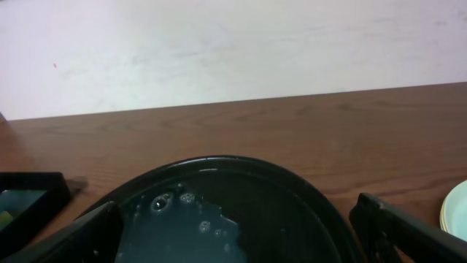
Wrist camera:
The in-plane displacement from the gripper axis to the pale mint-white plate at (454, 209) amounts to 9.4in right and 4.3in down.
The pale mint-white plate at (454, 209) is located 11.4in from the end effector's fingertips.
